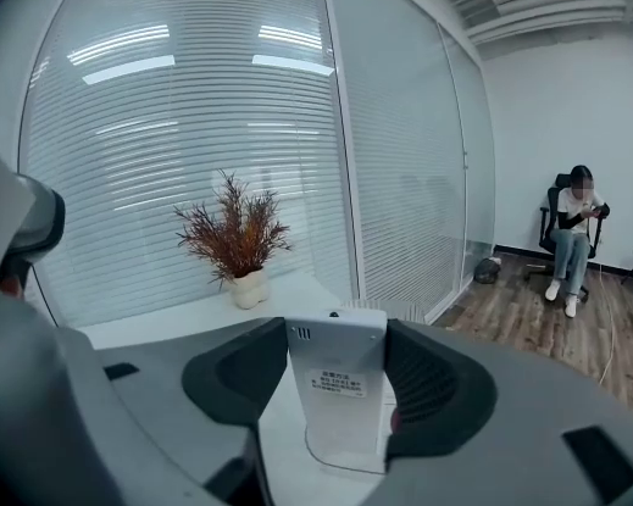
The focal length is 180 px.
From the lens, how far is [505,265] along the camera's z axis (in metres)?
1.406

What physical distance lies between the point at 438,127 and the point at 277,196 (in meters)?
0.986

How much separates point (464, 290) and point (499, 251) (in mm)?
1069

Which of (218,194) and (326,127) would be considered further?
(326,127)

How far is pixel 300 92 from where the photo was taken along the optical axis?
1.467ft

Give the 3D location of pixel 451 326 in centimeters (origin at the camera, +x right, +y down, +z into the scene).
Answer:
(89.3, 52.4, 102.0)

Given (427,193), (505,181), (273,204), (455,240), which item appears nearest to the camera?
(273,204)

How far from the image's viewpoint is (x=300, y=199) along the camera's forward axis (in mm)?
545

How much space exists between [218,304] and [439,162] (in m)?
1.174

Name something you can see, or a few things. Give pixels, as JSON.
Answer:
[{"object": "white remote control", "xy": [337, 398]}]

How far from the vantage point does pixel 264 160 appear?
470mm

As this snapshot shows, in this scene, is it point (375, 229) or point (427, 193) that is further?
point (427, 193)

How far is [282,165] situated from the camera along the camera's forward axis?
49.5 centimetres

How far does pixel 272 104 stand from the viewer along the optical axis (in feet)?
1.410

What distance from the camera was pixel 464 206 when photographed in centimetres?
103.2

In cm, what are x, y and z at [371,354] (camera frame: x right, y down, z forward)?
(2.5, 4.9, 8.2)

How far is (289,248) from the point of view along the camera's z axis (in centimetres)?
42.9

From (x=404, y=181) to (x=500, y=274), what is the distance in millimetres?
1649
